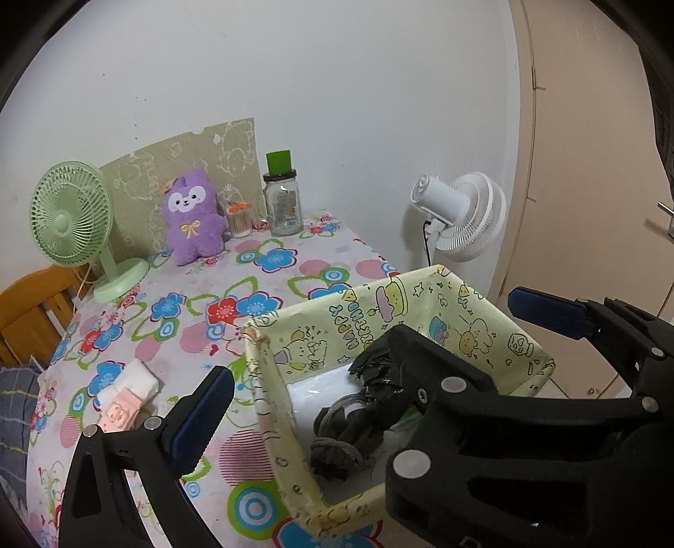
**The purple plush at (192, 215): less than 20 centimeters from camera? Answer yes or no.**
no

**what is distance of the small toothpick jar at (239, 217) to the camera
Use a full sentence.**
The camera is separated from the small toothpick jar at (239, 217) by 54.7 centimeters.

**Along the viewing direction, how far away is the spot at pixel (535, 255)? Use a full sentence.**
The spot at pixel (535, 255) lies at roughly 89.4 centimeters from the camera.

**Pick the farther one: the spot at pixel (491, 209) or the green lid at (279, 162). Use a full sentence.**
Of the spot at pixel (491, 209) and the green lid at (279, 162), the more remote from the camera is the spot at pixel (491, 209).

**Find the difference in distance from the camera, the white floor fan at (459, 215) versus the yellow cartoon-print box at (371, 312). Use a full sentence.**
The camera's distance to the white floor fan at (459, 215) is greater than its distance to the yellow cartoon-print box at (371, 312) by 42.4 centimeters.

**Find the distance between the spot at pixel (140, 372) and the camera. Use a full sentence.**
The depth of the spot at pixel (140, 372) is 23.7 centimeters.

